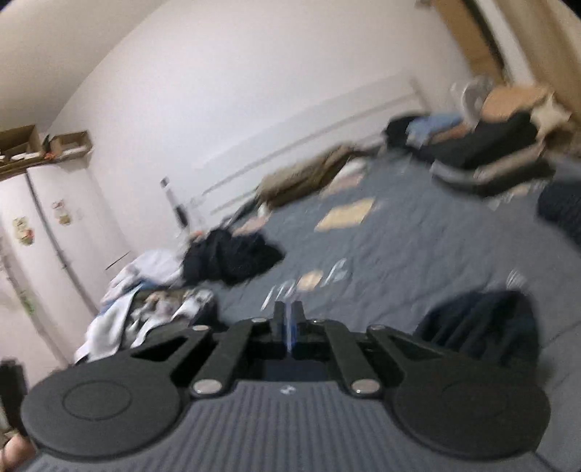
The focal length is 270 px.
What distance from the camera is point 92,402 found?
4.0 cm

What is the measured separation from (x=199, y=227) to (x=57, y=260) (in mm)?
1256

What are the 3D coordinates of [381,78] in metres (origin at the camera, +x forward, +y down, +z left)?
(1.455, -1.083, -0.611)

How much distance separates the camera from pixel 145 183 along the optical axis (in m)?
2.026

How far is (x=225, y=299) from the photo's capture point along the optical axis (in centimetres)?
71.2

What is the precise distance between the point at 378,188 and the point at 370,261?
55.2 cm

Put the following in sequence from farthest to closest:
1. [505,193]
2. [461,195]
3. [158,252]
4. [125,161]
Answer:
[125,161], [158,252], [461,195], [505,193]

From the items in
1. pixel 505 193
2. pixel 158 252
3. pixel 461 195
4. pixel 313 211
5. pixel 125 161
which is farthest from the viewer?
pixel 125 161

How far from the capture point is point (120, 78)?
167.4cm

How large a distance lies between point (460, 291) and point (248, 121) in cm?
174.3

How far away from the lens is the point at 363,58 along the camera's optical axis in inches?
56.16

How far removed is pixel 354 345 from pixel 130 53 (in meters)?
2.608

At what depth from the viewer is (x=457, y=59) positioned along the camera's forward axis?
4.171 ft

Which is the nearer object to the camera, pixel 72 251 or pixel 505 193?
pixel 505 193

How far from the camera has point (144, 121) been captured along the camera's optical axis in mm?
1812

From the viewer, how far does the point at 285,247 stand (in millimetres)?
873

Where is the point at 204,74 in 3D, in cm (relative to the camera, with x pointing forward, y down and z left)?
(162.0, -122.7, 60.2)

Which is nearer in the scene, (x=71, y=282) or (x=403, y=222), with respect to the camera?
(x=403, y=222)

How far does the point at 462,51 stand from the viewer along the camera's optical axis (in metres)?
1.170

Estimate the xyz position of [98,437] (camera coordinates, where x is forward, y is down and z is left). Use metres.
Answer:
(0.031, 0.037, 0.036)

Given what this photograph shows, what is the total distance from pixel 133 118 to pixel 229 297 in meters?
1.974

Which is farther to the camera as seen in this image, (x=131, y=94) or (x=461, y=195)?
(x=131, y=94)

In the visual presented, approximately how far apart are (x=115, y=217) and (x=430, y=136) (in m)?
2.581
